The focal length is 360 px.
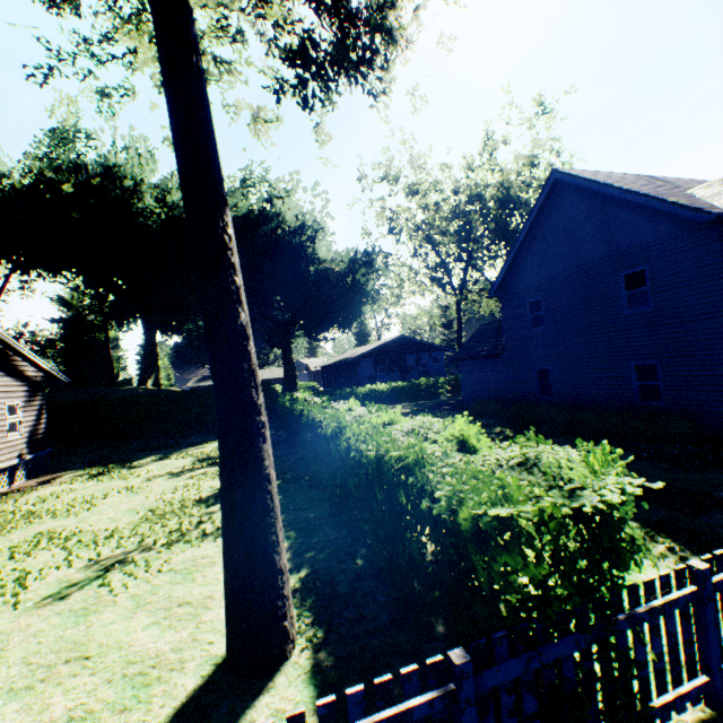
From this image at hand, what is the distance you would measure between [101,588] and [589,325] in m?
18.0

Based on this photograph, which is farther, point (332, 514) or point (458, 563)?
point (332, 514)

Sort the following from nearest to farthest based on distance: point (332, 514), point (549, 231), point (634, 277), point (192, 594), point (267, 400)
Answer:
1. point (192, 594)
2. point (332, 514)
3. point (549, 231)
4. point (634, 277)
5. point (267, 400)

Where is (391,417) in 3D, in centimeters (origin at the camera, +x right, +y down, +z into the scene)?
(64, 120, 775)

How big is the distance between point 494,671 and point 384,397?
1197 inches

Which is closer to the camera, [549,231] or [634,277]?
[549,231]

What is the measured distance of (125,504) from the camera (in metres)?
11.1

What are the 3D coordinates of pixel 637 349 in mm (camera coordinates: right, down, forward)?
(10524, -452, 13773)

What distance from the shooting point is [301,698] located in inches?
150

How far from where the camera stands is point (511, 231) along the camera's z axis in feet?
109

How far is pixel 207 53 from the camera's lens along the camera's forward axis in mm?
8867

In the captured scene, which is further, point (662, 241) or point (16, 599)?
point (662, 241)

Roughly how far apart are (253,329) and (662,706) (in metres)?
48.4

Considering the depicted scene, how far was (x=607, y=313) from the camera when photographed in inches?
583

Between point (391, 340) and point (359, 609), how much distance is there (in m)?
34.1

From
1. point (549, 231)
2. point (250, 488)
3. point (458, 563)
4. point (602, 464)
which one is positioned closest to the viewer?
point (602, 464)

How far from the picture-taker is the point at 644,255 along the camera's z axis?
13234mm

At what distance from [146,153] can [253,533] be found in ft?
149

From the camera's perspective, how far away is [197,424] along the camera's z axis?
28562mm

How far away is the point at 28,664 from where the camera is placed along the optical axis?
4.72 meters

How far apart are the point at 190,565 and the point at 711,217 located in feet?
53.4

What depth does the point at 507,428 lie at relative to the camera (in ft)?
54.2

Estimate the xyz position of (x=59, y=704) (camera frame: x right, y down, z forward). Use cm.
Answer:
(-339, 384, 405)
